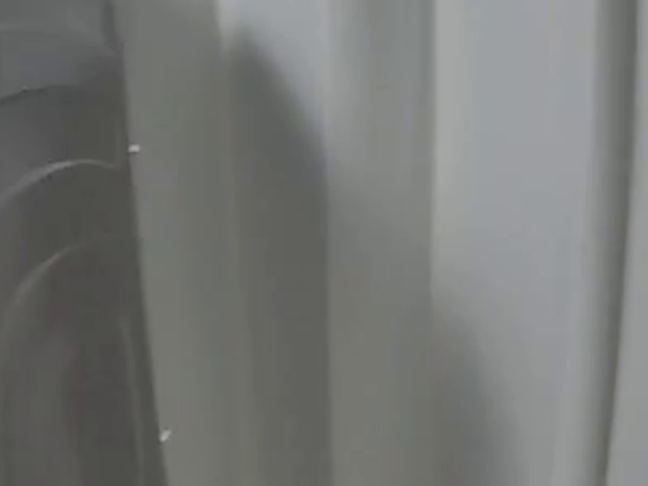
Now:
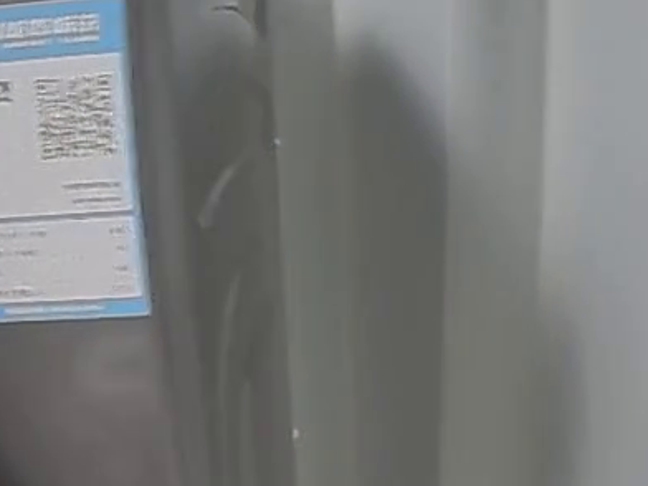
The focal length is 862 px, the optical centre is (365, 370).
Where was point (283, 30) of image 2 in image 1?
[145, 36]
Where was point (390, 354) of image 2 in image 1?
[279, 356]
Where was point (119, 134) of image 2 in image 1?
out of view
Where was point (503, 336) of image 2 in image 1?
[390, 337]
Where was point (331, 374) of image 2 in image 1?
[221, 375]
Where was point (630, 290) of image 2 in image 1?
[519, 291]
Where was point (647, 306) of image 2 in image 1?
[536, 307]
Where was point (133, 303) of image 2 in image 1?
out of view
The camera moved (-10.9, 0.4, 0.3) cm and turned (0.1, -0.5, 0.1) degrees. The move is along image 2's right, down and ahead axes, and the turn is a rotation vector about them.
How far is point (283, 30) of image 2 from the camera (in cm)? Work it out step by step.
Match in image 1: (145, 36)
Lens distortion: too large to triangulate
Depth by eye ≈ 76.3 cm
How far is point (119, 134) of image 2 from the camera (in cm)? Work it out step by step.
Match in image 1: out of view, so can't triangulate
Depth by eye ≈ 27.6 cm
